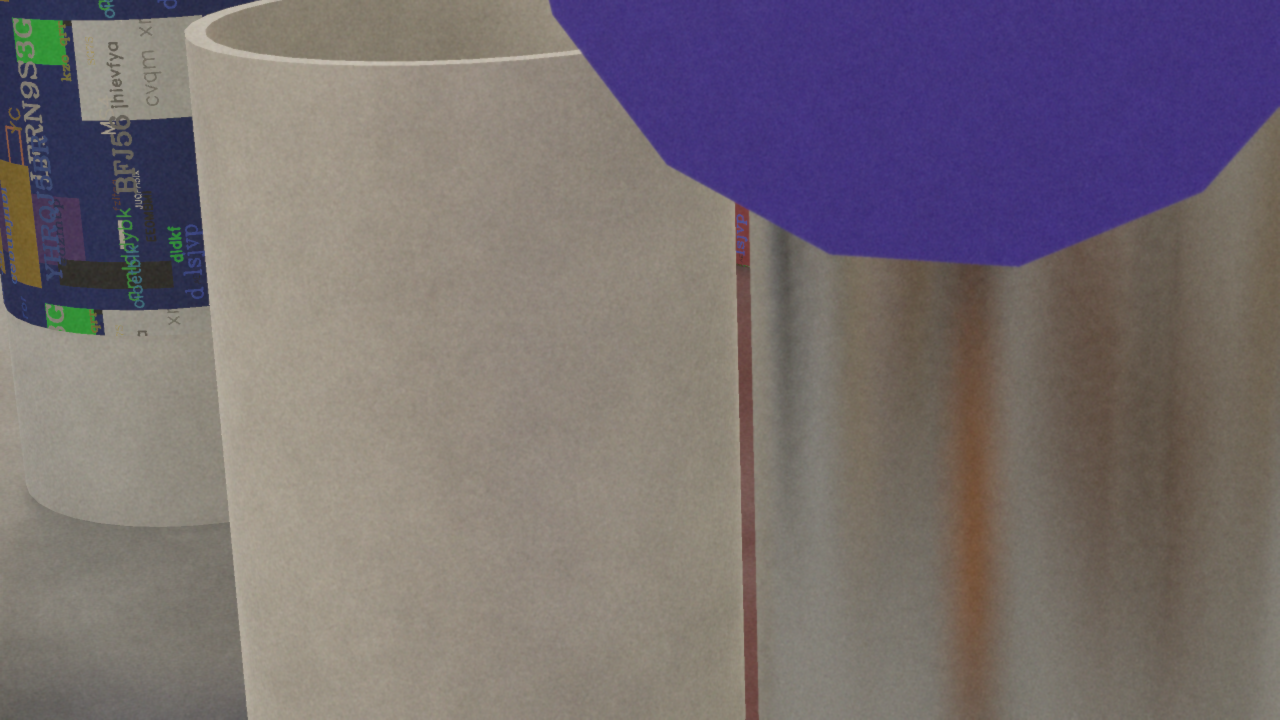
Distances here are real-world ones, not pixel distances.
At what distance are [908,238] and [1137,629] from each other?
41 millimetres

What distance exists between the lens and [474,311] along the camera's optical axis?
31.4 centimetres

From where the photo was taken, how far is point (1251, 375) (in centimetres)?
18.6

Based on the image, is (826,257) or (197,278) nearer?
(826,257)

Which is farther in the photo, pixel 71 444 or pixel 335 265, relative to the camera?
pixel 71 444

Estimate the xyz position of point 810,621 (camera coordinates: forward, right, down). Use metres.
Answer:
(0.199, 0.015, 0.023)

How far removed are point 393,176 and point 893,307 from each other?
0.138m

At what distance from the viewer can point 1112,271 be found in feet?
0.585

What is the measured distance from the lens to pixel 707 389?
339mm

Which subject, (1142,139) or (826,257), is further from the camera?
(826,257)

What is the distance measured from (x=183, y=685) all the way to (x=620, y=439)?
10.9cm

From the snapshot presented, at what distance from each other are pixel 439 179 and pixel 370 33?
0.075 metres

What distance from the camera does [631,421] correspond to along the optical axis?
1.071ft

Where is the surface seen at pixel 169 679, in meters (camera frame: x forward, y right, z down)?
(0.395, -0.080, 0.055)

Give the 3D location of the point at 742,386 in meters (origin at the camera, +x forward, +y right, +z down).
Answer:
(0.537, 0.024, 0.006)

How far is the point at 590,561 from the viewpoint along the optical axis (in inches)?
12.95

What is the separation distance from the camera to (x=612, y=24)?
174mm

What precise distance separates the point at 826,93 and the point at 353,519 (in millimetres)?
171

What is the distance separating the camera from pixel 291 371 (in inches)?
12.77

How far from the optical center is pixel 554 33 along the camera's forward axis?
0.377m

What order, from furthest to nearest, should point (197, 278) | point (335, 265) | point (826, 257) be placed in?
point (197, 278) > point (335, 265) > point (826, 257)

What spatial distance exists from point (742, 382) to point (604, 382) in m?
0.219

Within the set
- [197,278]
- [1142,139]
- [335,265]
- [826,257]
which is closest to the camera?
[1142,139]
